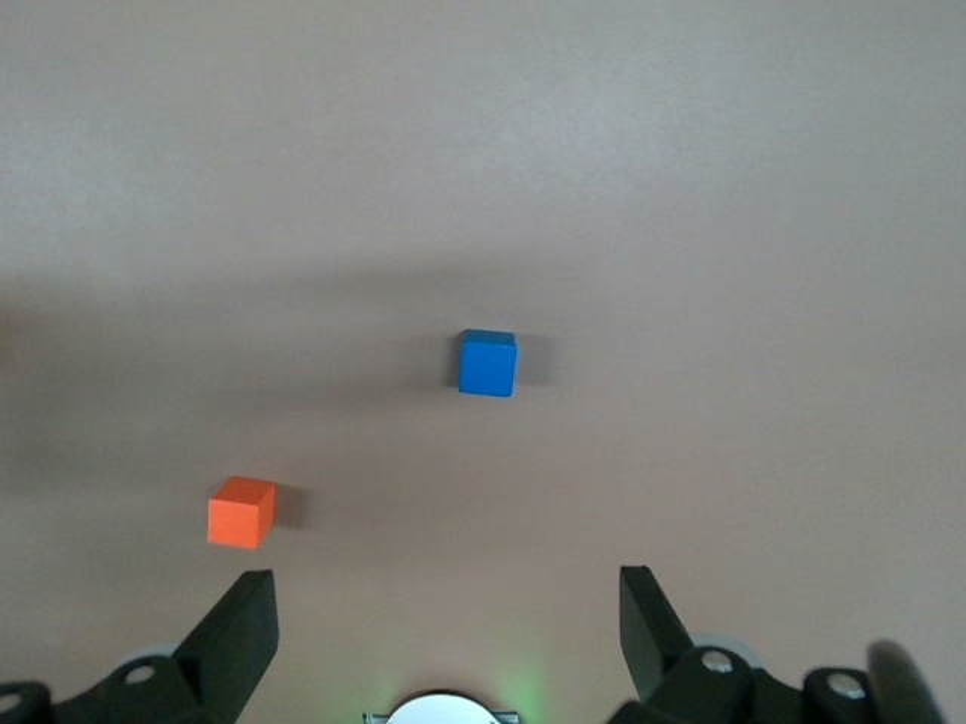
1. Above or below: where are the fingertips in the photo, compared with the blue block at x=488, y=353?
Below.
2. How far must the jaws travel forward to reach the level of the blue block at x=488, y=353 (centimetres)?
36.8 cm.
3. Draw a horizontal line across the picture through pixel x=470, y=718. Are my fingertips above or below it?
Above.
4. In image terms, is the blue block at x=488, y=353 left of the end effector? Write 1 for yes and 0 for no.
0
